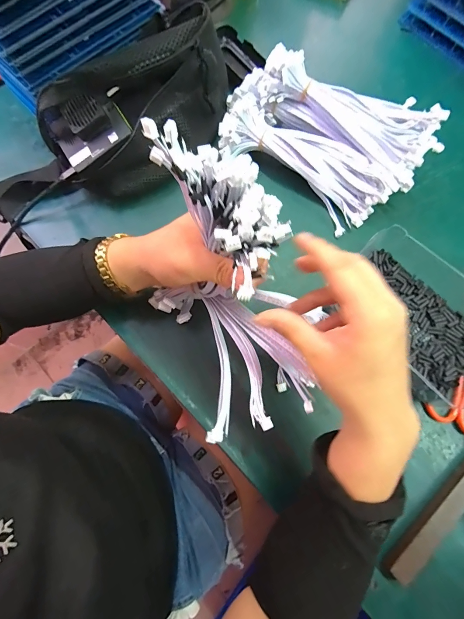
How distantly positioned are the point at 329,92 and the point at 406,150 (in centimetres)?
12.0

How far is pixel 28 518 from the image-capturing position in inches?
7.54

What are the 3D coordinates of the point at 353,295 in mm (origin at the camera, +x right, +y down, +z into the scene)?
(77, -9, 194)

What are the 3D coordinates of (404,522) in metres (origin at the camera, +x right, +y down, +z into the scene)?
(0.172, 0.211, 0.304)

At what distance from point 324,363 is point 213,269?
10.7cm

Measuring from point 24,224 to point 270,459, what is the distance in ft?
1.341

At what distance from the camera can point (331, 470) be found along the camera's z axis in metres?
0.230

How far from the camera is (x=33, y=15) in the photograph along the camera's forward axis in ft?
0.934

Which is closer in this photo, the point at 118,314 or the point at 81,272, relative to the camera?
the point at 81,272

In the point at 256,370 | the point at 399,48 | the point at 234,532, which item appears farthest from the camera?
the point at 399,48

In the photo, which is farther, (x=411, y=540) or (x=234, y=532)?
(x=234, y=532)

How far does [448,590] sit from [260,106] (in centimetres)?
56.4

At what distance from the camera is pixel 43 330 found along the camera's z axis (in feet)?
3.825

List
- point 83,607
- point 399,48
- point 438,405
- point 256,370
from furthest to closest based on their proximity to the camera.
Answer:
point 399,48
point 438,405
point 256,370
point 83,607

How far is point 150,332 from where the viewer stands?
13.85 inches

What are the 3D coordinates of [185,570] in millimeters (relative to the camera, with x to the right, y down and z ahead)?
(-57, 317, 373)

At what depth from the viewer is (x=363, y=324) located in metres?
0.189

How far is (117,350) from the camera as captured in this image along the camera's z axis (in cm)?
54.7

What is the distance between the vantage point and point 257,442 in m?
0.319

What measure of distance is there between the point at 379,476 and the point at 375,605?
17.8 cm

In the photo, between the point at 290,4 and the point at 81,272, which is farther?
the point at 290,4

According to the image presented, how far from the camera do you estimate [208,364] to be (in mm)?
343

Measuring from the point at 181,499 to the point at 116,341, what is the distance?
0.932 feet
